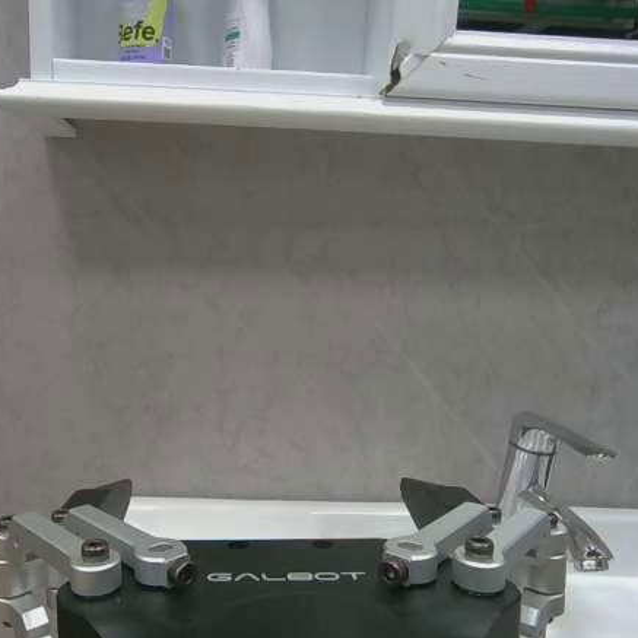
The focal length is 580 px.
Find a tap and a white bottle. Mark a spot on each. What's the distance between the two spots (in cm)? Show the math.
Tap: pixel (535, 441), depth ≈ 51.8 cm
White bottle: pixel (246, 44), depth ≈ 48.1 cm
Gap in the image plane ≈ 43.0 cm
Depth gap = 51.8 − 48.1 = 3.7 cm
Total distance = √(gap in the image plane² + depth gap²) = √(43.0² + 3.7²) = 43.2 cm
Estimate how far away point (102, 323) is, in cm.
58.1
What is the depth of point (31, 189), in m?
0.554
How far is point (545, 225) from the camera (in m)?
0.574
